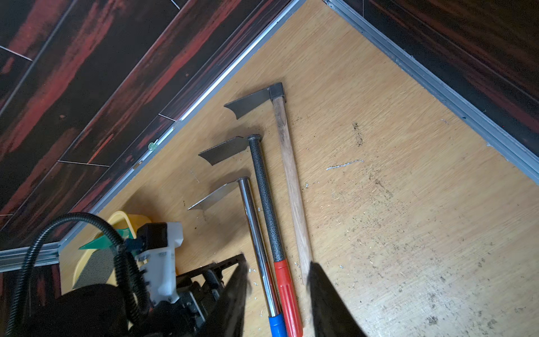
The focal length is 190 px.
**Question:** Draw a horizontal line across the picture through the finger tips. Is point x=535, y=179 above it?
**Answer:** Yes.

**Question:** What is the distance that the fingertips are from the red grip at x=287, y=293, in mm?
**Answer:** 277 mm.

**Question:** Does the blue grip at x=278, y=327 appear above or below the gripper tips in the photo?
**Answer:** Below.

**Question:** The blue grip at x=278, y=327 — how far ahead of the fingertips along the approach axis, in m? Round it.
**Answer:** 0.11 m.

